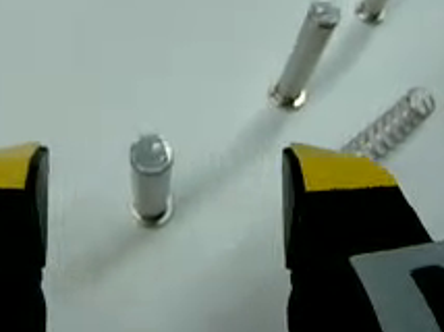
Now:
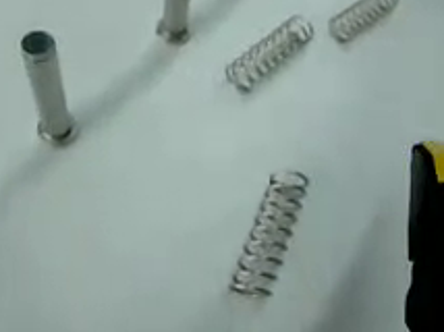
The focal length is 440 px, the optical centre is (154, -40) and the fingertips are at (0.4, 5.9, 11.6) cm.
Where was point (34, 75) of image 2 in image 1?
[133, 162]
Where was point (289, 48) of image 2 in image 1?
[409, 125]
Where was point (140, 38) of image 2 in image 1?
[247, 98]
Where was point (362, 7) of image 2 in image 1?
out of view
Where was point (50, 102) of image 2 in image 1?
[147, 186]
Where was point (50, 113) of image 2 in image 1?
[146, 194]
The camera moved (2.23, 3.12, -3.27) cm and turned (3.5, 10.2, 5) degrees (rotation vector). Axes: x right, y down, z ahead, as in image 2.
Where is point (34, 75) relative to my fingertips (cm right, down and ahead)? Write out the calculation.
Same point in image 1: (133, 162)
Lens distortion: too large to triangulate
Estimated depth ≈ 13.8 cm
Right of the camera ≈ -4.0 cm
Down from the camera ≈ 3.8 cm
From the fingertips = (right, down, depth) - fingertips = (-4.0, 3.8, 13.8) - (0.4, 5.9, 11.6) = (-4.4, -2.1, 2.2) cm
Would closing now pinch that exact spot? no
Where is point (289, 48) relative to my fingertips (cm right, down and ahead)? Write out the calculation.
Same point in image 1: (409, 125)
Lens distortion: too large to triangulate
Estimated depth ≈ 21.3 cm
Right of the camera ≈ 6.8 cm
Down from the camera ≈ 4.5 cm
From the fingertips = (right, down, depth) - fingertips = (6.8, 4.5, 21.3) - (0.4, 5.9, 11.6) = (6.4, -1.4, 9.7) cm
Would closing now pinch that exact spot? no
